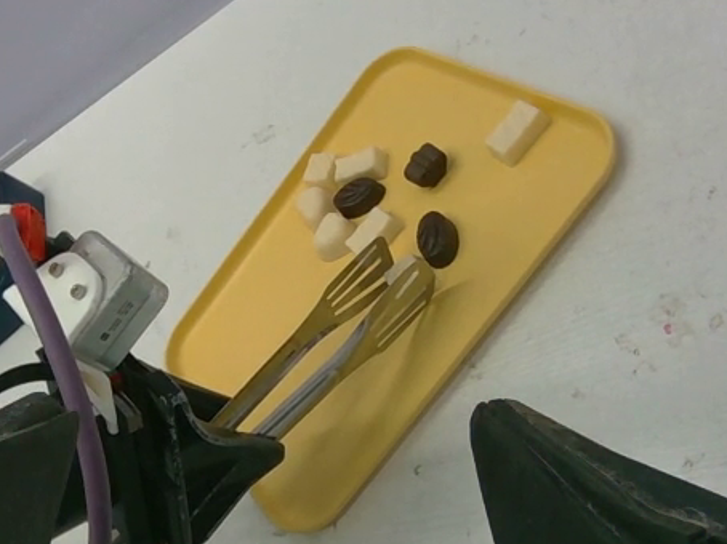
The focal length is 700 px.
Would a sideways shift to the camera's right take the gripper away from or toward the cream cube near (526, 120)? toward
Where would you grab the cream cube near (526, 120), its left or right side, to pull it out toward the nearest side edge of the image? right
